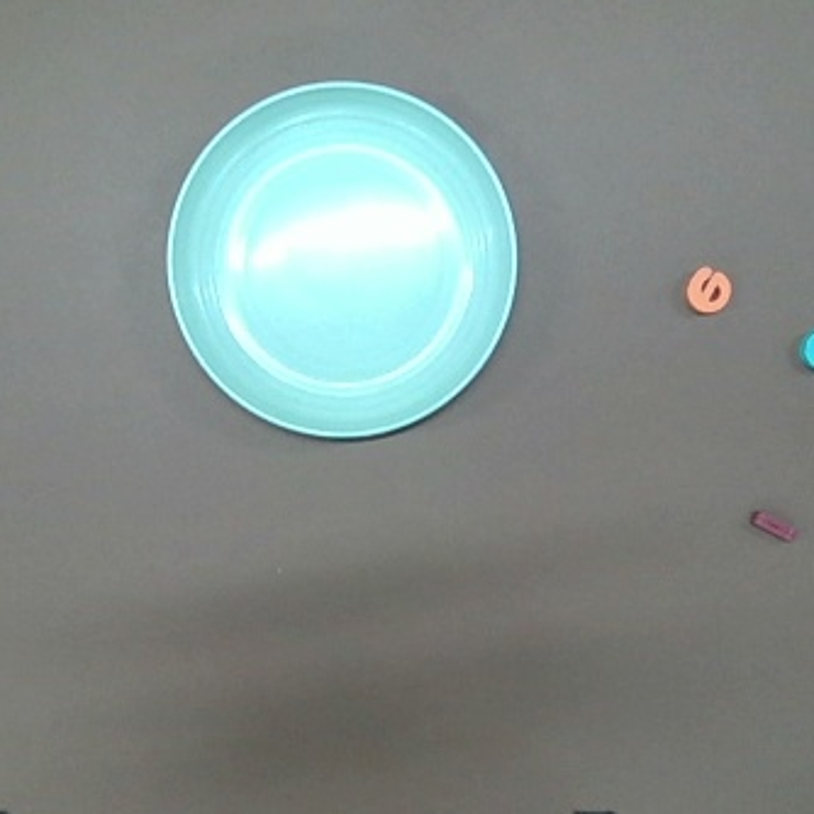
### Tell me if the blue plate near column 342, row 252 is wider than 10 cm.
yes

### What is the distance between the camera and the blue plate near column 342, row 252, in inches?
around 21.6 in

